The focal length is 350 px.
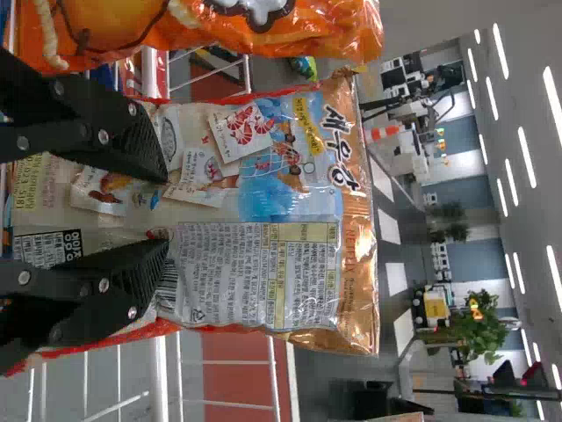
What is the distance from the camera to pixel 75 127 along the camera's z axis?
107 mm

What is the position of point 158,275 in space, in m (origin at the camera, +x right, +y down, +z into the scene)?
(-0.054, 0.028, 0.147)

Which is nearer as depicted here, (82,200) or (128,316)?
(128,316)

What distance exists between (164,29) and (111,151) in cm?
11.0

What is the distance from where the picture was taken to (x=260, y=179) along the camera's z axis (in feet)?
0.499

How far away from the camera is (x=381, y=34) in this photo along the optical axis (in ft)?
0.674

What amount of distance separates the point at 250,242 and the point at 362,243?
5.0cm

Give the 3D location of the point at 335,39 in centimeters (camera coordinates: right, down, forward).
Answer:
(3.0, -10.0, 20.2)

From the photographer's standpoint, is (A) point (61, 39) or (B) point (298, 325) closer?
(B) point (298, 325)

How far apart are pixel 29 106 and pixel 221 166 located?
71 millimetres

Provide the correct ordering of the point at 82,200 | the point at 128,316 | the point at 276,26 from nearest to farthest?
1. the point at 128,316
2. the point at 82,200
3. the point at 276,26

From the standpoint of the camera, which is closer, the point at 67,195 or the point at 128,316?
the point at 128,316

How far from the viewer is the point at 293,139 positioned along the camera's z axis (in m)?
0.157

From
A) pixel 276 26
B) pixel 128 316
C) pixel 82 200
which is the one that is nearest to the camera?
pixel 128 316

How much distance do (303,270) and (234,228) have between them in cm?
3.4

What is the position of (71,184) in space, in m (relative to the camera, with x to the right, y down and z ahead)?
(-0.102, -0.012, 0.164)

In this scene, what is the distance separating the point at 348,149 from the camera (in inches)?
6.29

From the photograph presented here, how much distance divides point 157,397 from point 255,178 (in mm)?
198

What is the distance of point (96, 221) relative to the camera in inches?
6.27

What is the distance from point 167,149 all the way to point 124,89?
0.167 meters

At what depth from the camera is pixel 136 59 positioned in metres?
0.296

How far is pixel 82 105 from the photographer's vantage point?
11.1 centimetres

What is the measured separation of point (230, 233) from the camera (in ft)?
0.479
